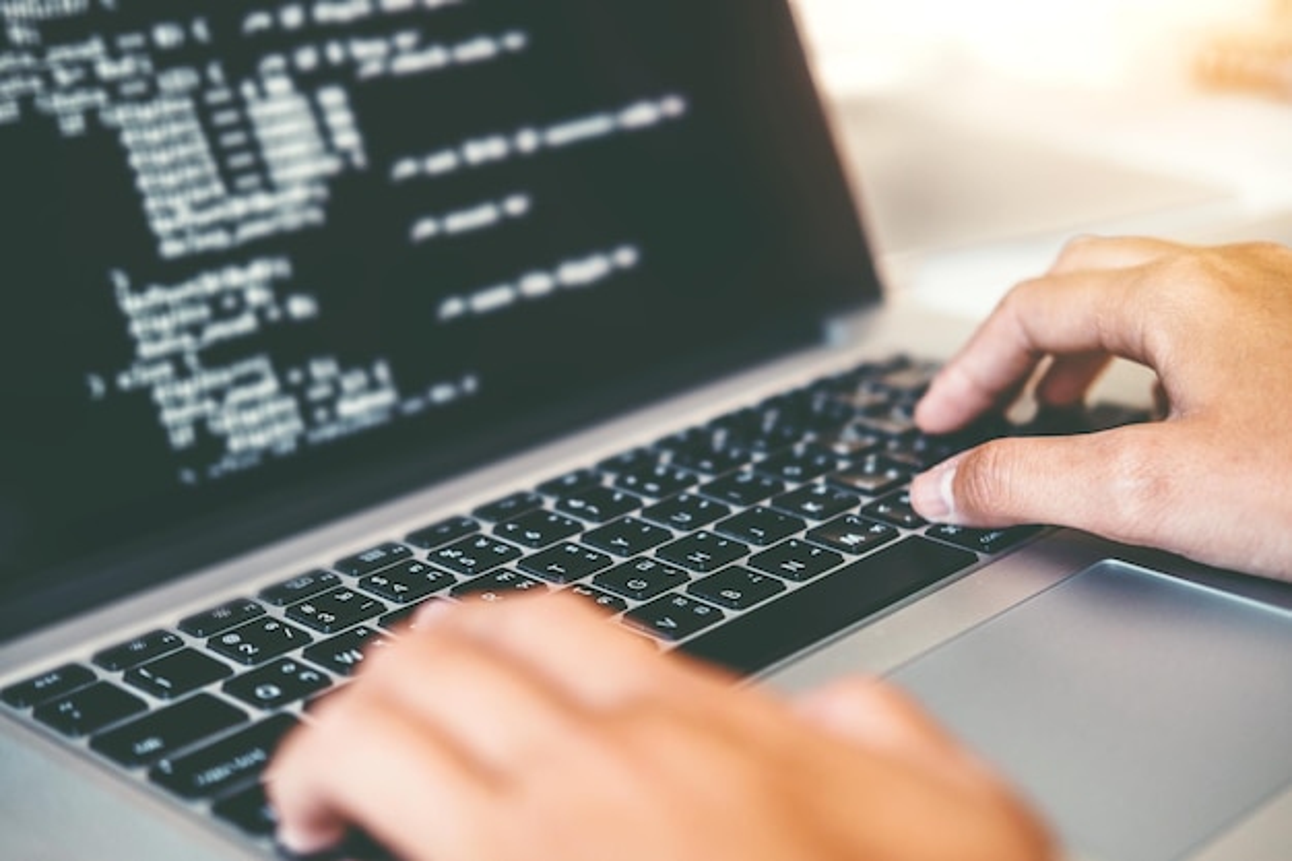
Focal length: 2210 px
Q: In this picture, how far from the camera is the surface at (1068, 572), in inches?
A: The surface at (1068, 572) sits about 21.4 inches away.
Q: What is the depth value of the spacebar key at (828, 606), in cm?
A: Its depth is about 52.9 centimetres.
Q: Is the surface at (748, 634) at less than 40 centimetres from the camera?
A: no
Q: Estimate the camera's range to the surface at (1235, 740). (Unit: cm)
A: It's roughly 46.9 centimetres from the lens.
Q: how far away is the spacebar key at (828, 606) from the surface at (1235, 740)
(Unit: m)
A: ~0.104 metres
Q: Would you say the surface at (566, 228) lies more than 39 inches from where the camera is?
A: no
